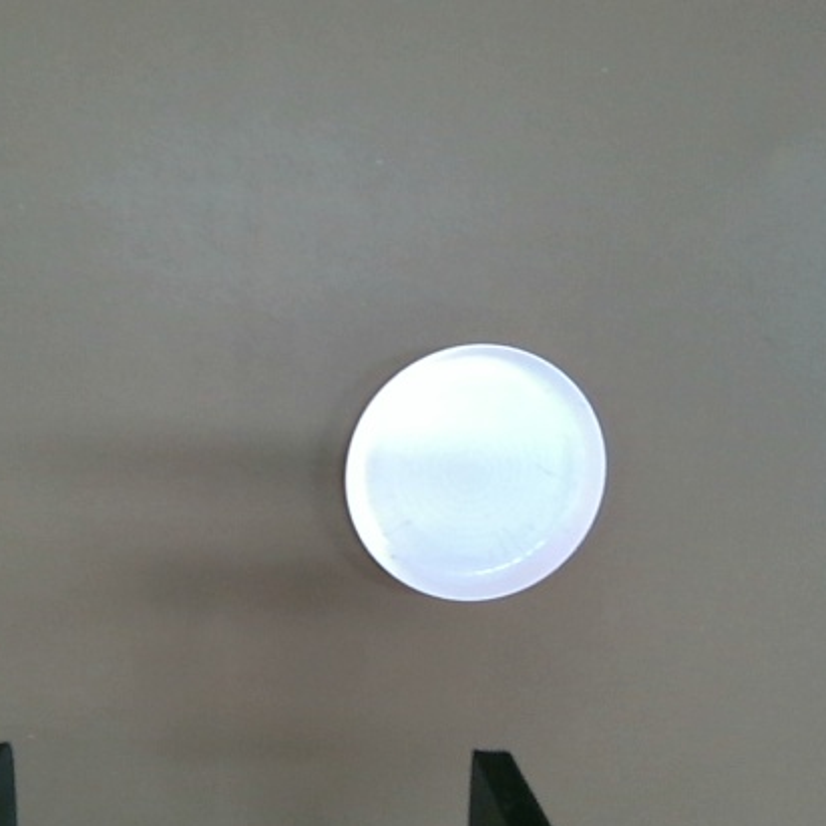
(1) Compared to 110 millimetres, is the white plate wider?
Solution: Yes
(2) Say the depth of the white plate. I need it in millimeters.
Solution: 562
